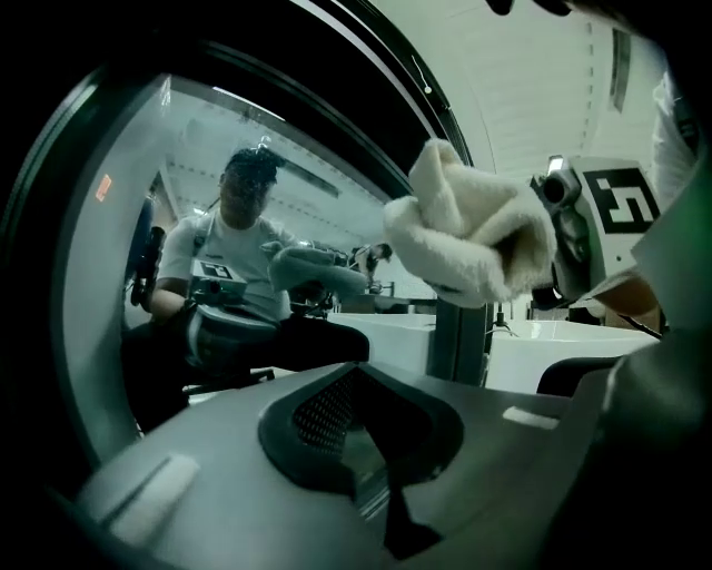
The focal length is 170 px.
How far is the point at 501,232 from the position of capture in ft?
0.209

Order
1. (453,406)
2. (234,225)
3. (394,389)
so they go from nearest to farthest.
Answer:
(453,406)
(394,389)
(234,225)

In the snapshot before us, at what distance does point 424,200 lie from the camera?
7.4 cm

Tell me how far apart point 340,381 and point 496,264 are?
0.105 m

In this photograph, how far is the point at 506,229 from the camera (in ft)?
0.203

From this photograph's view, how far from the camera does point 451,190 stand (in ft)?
0.217

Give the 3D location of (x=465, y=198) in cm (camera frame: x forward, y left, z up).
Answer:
(6.6, -5.0, 4.0)

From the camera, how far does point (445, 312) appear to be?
1.799ft

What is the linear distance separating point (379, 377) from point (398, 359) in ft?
1.953

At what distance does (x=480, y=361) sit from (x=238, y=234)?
0.850 m

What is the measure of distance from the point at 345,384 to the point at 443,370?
0.599 m

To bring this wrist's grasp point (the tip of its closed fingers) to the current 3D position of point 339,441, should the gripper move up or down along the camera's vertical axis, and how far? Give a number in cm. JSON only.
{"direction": "down", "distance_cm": 4.6}

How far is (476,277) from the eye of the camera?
0.230 ft

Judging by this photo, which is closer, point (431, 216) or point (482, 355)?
point (431, 216)

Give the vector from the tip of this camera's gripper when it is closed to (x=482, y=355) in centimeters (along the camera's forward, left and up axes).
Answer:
(36.4, -41.3, -18.9)

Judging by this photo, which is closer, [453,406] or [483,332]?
[453,406]

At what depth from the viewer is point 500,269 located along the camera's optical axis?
0.222 feet

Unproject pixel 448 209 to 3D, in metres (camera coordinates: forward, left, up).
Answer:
(0.069, -0.042, 0.035)

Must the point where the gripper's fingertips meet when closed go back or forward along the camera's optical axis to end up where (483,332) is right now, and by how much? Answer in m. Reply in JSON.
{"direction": "forward", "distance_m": 0.369}

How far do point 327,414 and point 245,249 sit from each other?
1.563ft

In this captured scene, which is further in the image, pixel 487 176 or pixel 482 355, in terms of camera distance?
pixel 482 355

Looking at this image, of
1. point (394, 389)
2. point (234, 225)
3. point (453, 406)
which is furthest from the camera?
point (234, 225)

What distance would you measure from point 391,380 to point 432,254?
2.78 inches

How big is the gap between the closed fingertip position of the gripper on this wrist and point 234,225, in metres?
0.493

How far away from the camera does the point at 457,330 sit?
522mm

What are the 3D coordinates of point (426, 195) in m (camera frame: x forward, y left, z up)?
(0.071, -0.032, 0.042)

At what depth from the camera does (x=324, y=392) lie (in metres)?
0.077
